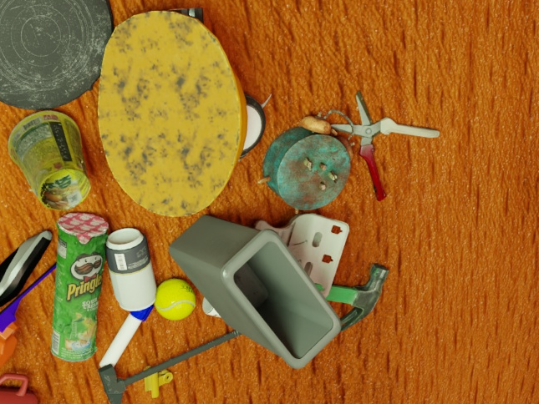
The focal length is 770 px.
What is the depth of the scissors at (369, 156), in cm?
121.3
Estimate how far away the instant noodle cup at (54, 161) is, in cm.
99.8
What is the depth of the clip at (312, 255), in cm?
122.3
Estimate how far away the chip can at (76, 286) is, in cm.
112.8
